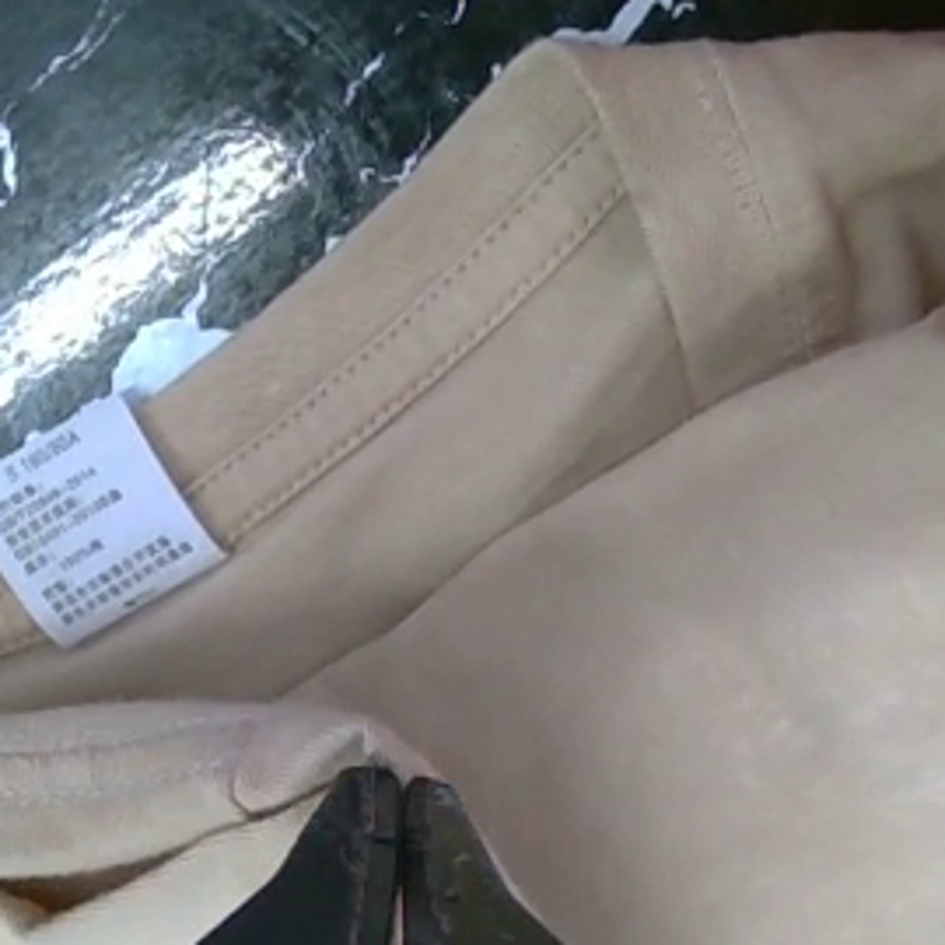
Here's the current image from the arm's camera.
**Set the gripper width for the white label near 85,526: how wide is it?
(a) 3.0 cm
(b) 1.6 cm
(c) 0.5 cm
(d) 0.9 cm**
a

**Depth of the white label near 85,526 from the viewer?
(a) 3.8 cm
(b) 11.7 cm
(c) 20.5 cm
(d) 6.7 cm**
c

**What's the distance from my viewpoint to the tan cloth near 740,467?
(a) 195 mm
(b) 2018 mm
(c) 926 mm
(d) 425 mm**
a

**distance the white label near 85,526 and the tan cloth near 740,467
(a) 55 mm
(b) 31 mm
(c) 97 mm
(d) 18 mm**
c

